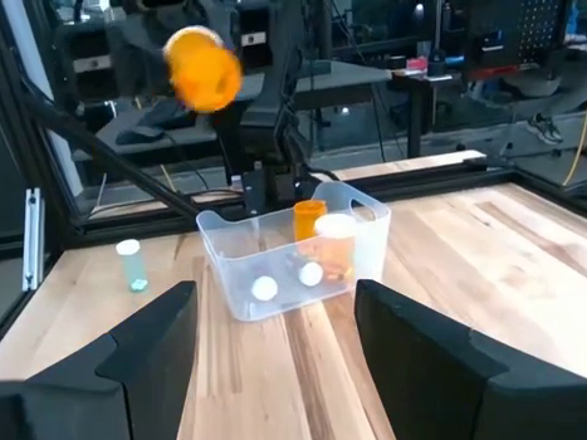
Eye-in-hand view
(1) i need the depth for the white round cap at (337, 225)
Solution: 43.8 centimetres
(2) gripper to the white round cap at (337, 225): go left or go right?
Solution: right
